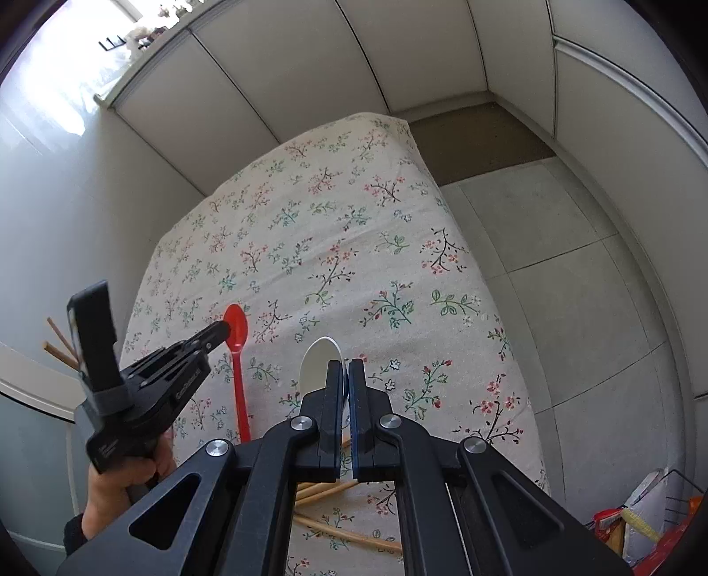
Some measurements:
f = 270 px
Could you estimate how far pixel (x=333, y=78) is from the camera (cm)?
It's roughly 65.3 cm from the lens.
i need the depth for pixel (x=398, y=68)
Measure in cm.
Roughly 63.2 cm.
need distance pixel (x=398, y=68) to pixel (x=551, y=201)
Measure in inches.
It's about 24.5 in.
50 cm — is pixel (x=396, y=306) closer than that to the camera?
yes
